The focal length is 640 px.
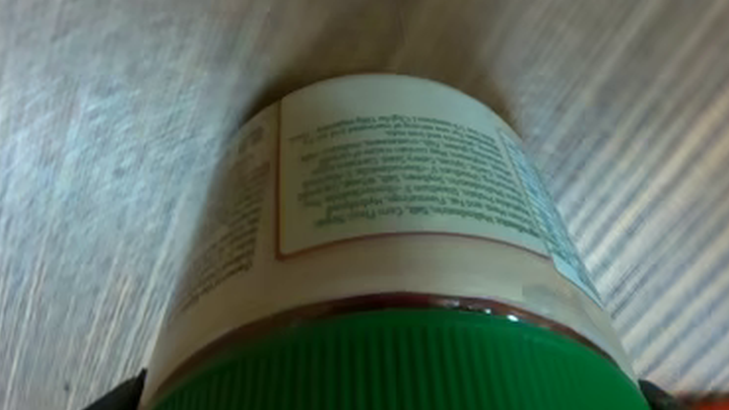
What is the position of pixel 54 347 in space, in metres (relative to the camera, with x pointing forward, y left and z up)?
(0.159, 0.075, -0.034)

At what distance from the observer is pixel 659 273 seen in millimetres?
147

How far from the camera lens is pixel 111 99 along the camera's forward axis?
12.0 centimetres

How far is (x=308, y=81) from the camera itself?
4.62 inches

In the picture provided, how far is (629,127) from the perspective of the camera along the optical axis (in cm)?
12.4

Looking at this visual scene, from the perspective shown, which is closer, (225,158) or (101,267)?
(225,158)

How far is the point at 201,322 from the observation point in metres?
0.078

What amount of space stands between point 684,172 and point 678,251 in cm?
2.2

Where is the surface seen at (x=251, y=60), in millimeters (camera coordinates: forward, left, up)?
(115, 20, 26)

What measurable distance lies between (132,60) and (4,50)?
0.022m

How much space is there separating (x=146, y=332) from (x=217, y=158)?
5.4 centimetres

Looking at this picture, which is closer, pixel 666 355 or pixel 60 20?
pixel 60 20

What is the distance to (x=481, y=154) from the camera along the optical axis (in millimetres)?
97

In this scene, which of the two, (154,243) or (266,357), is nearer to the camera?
(266,357)

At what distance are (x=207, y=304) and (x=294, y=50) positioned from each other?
0.173 feet

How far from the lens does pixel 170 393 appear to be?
2.90 inches

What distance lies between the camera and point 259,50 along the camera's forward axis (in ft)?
0.373

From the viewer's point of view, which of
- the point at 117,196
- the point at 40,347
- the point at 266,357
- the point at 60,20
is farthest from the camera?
the point at 40,347

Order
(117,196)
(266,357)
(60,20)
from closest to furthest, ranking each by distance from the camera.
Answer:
(266,357), (60,20), (117,196)

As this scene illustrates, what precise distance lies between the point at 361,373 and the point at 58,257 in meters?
0.103

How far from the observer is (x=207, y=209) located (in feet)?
0.342

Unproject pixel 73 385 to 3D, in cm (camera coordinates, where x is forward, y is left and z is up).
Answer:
(16.6, 7.3, -4.5)

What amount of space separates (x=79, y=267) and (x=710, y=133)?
0.448ft
